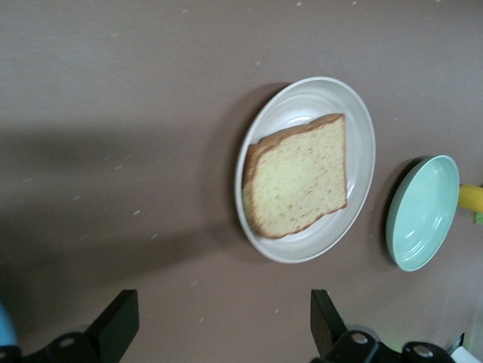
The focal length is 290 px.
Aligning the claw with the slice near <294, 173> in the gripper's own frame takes 62mm to the right and 61mm up.
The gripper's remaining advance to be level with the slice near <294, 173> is 145mm.
